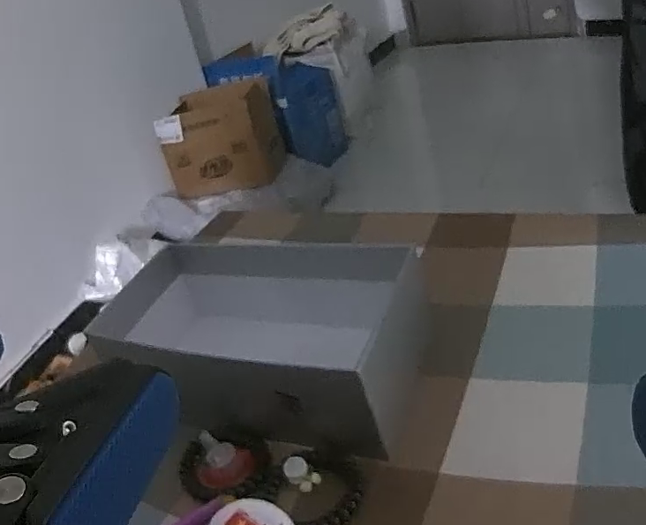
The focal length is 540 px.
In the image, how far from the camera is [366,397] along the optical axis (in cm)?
23.1

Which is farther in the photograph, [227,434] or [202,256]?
[202,256]

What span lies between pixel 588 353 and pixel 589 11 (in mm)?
2365

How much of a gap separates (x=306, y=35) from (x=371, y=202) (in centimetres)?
55.0

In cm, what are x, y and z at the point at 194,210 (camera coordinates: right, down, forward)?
(-31.0, -12.0, 128.0)

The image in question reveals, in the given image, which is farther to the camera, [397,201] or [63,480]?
[397,201]

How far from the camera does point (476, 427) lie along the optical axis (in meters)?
0.253

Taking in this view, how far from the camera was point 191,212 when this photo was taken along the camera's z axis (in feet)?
4.185

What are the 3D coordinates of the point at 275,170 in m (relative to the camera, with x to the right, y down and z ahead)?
(-0.117, -0.221, 1.315)

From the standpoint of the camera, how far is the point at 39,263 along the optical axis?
108.4 cm

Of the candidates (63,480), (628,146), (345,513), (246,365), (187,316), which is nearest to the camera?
(63,480)

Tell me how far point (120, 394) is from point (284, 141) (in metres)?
1.402

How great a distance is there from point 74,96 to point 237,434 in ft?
3.548

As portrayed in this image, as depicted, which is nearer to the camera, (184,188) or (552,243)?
(552,243)

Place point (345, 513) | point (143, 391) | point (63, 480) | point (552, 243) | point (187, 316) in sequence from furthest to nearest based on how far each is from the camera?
point (187, 316) > point (552, 243) > point (345, 513) > point (143, 391) > point (63, 480)

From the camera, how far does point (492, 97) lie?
5.714ft

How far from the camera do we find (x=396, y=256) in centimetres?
29.9

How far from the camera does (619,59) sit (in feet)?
5.868

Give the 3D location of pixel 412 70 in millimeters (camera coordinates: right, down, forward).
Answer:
(372, -822, 2208)

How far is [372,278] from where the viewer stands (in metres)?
0.315

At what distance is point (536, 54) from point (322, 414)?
2209 millimetres

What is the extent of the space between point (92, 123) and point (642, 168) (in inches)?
44.40

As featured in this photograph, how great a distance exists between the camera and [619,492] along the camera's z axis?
19.5 cm
